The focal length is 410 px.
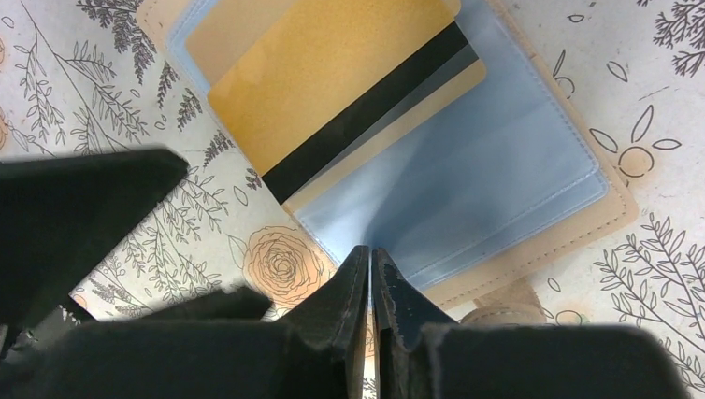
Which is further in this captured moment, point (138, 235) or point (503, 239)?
point (138, 235)

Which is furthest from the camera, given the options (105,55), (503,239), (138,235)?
(138,235)

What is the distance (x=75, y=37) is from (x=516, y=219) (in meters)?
0.19

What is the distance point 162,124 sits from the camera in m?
0.17

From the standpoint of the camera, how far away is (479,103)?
0.12m

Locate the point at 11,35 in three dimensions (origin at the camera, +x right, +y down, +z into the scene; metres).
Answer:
(-0.153, -0.073, 0.189)

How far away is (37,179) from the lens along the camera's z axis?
0.11 metres

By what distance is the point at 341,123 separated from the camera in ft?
0.43

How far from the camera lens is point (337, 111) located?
5.19 inches

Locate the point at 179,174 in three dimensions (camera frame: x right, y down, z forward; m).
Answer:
(-0.055, -0.008, 0.131)

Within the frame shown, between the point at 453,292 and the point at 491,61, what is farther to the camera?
the point at 453,292

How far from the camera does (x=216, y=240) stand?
0.18 m

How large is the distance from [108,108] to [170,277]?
0.268 feet

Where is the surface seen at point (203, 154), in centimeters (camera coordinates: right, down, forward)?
(-6.2, -1.9, 17.2)

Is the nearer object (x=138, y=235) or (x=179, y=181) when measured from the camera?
(x=179, y=181)

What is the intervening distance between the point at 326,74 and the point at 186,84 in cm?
6.8

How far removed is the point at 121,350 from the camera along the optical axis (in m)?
0.03

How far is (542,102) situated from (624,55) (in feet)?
0.09

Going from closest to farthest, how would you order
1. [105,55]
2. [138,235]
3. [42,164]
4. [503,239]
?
[42,164], [503,239], [105,55], [138,235]

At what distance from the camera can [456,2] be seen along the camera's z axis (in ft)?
0.37

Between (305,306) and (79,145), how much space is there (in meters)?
0.17

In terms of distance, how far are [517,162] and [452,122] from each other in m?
0.02

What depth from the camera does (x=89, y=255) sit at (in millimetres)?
130
